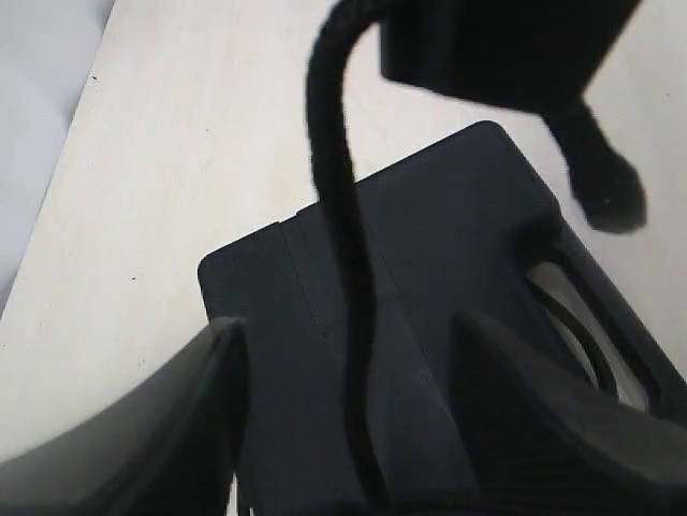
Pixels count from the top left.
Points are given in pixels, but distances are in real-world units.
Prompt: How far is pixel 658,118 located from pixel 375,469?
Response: around 29.2 cm

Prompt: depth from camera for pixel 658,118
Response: around 35.7 cm

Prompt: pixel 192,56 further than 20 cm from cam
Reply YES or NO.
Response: YES

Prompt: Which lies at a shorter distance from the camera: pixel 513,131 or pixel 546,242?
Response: pixel 546,242

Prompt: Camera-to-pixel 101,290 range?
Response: around 43.9 cm

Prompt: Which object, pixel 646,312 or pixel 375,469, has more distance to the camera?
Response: pixel 646,312

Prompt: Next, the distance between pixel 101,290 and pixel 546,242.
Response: around 34.6 cm

